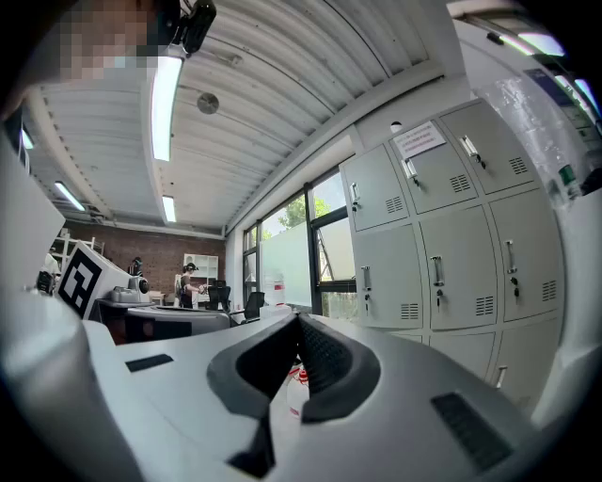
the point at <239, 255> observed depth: 11.9 ft
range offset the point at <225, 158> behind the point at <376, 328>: 4.2 ft
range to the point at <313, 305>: 5.5 ft
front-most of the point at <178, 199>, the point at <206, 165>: The point at <206, 165>
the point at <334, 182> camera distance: 6.1 ft
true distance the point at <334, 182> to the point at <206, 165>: 6.5 ft
